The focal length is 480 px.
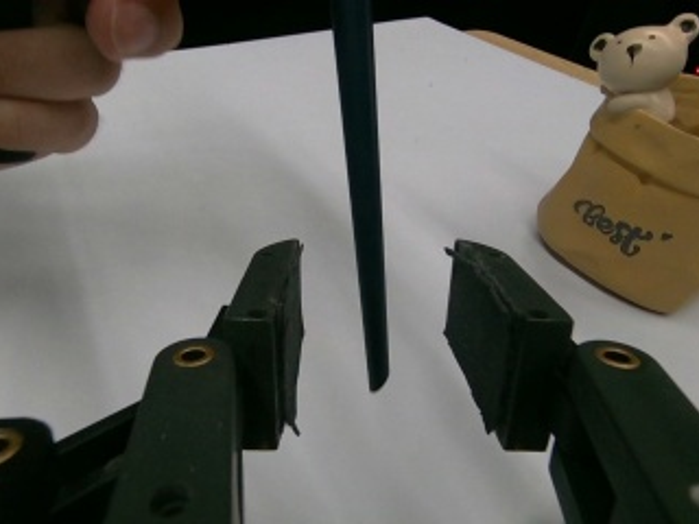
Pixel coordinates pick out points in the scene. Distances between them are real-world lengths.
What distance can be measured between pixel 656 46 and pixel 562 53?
130.7 centimetres

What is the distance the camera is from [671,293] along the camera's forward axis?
0.197 metres

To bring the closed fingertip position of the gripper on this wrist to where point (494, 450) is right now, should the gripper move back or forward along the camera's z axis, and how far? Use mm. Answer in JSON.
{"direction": "forward", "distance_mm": 43}

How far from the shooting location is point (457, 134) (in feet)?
1.079

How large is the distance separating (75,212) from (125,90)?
6.12 inches

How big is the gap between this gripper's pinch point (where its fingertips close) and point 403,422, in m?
0.070

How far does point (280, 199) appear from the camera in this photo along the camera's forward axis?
256mm

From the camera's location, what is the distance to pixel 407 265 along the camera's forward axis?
8.74 inches

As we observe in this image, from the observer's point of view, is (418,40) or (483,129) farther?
(418,40)

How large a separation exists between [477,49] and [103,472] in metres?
0.505

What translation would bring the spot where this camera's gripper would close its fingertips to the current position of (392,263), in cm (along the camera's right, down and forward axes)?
(1.4, -0.6, 11.0)

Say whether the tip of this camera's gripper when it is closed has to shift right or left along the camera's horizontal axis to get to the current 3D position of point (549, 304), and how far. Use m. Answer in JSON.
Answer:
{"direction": "right", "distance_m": 0.027}

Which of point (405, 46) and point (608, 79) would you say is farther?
point (405, 46)

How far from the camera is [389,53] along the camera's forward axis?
1.469 ft

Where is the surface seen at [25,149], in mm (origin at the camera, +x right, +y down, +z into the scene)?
(-103, -36, 147)

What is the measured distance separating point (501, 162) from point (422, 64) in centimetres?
17.8

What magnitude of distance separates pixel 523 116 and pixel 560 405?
0.327 m

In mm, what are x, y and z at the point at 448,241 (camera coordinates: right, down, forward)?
(49, -10, 238)

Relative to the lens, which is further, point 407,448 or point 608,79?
point 608,79

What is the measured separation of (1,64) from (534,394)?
15.8cm

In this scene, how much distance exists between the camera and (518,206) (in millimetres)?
266

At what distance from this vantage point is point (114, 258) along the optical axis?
0.212 meters

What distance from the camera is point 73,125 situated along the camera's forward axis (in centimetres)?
14.9

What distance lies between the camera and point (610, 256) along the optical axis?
20.3 centimetres

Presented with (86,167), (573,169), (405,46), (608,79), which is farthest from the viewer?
(405,46)

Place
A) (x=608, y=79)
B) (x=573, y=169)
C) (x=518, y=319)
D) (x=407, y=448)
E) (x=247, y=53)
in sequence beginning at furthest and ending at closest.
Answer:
(x=247, y=53) → (x=573, y=169) → (x=608, y=79) → (x=407, y=448) → (x=518, y=319)

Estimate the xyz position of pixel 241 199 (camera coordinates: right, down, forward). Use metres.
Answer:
(-0.058, -0.033, 0.254)
